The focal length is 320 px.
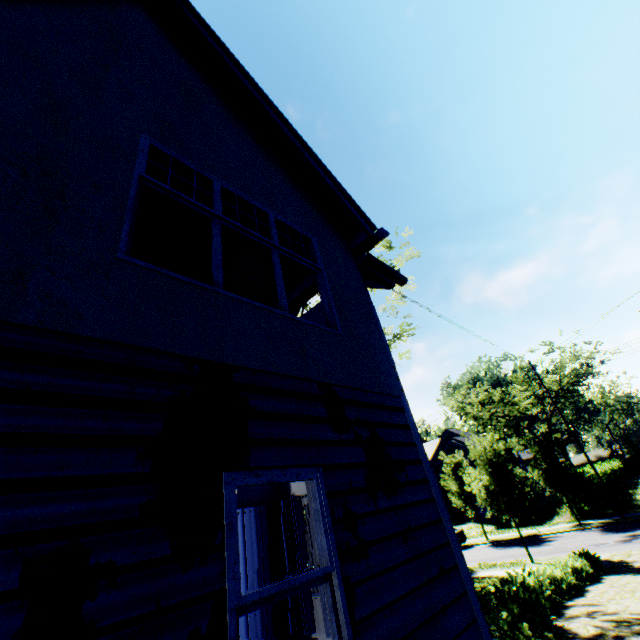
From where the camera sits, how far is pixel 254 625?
5797mm

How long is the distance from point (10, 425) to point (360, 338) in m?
3.98

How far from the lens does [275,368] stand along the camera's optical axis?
11.0 ft

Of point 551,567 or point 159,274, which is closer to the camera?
point 159,274

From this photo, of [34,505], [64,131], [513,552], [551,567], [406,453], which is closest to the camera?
[34,505]

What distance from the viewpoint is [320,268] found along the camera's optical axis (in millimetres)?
5234

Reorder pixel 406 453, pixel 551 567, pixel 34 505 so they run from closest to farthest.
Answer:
pixel 34 505 < pixel 406 453 < pixel 551 567

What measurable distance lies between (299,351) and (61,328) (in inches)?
87.6

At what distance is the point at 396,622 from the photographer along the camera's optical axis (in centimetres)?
277

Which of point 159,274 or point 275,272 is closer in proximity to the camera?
point 159,274

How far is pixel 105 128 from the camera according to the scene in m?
3.44

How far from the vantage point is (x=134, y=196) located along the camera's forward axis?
320 cm

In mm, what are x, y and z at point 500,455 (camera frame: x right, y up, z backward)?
(10206, -7662, -18094)

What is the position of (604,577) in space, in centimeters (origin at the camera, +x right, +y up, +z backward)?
(980, -887, -1102)

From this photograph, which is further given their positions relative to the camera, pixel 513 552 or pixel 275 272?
pixel 513 552

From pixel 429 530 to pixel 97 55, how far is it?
707cm

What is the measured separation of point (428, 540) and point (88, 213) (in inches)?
188

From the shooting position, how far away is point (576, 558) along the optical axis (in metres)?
12.1

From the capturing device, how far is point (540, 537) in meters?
22.9

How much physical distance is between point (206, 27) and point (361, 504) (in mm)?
7934

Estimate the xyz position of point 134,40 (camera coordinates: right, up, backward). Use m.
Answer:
(-2.82, 4.25, -4.87)

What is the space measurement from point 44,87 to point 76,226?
176 centimetres

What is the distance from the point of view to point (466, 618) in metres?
3.40
